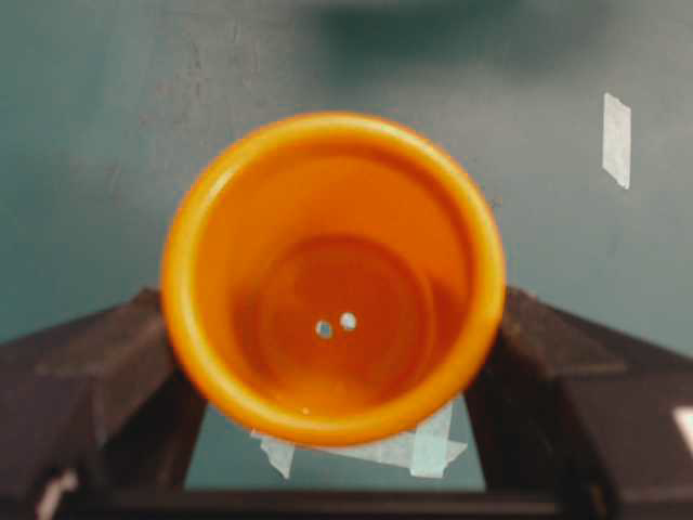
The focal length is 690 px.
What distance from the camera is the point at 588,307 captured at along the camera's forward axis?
26.4cm

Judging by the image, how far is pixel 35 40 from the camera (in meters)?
0.287

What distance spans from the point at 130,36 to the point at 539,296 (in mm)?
199

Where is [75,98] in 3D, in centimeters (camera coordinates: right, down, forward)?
(-10.5, -6.4, 27.9)

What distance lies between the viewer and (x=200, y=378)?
11.0cm

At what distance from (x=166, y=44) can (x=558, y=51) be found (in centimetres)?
16.8

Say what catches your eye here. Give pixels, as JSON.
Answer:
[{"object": "cup", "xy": [332, 276]}]

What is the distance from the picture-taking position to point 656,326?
26.3cm

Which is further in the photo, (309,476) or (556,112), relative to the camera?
(556,112)

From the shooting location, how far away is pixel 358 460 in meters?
0.242

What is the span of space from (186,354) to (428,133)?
0.639 feet

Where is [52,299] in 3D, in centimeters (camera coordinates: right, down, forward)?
(-10.4, 1.6, 25.4)

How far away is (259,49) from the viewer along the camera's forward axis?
291 millimetres

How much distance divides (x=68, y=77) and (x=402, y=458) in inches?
7.90

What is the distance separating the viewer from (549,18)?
0.996ft

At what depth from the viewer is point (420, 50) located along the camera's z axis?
0.295 metres
